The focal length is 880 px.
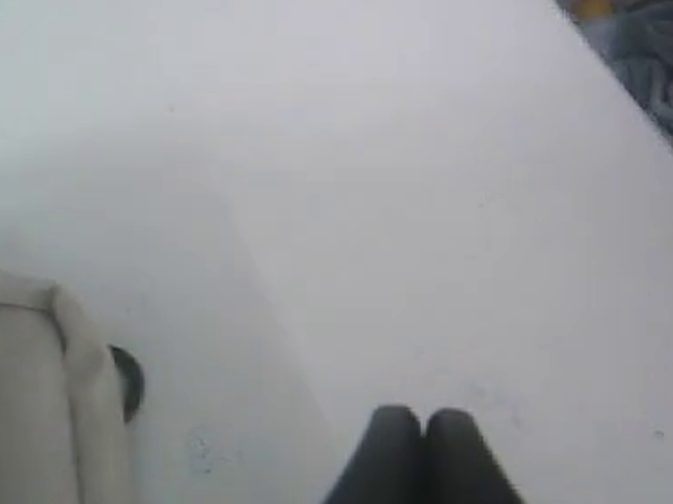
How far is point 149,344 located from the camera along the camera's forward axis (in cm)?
33.2

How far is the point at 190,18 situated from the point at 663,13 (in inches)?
32.22

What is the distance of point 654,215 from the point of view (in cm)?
31.1

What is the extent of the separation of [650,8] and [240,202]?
34.52 inches

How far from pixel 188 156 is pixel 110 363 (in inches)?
3.82

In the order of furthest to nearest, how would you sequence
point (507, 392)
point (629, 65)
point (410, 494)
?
1. point (629, 65)
2. point (507, 392)
3. point (410, 494)

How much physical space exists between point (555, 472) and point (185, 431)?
12.7 centimetres

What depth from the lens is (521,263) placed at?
313 mm

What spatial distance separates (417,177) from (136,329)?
0.393 feet

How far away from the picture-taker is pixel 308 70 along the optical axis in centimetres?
37.7

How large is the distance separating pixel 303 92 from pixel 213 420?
5.60 inches

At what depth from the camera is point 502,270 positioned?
314 mm

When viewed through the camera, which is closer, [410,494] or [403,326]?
[410,494]

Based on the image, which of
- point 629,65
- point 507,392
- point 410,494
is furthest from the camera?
point 629,65

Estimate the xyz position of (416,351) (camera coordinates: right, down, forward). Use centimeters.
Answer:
(2.8, 3.5, 30.7)

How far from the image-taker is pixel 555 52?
1.163 feet

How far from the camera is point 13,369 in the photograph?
304 millimetres

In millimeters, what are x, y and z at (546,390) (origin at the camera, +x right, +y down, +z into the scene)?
(70, 46, 290)

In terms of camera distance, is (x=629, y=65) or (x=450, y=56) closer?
(x=450, y=56)

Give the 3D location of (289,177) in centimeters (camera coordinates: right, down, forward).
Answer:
(-1.9, -3.0, 35.3)

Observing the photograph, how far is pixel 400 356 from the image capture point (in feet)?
1.008

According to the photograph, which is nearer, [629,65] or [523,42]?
[523,42]

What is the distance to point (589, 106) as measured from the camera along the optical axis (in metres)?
0.339
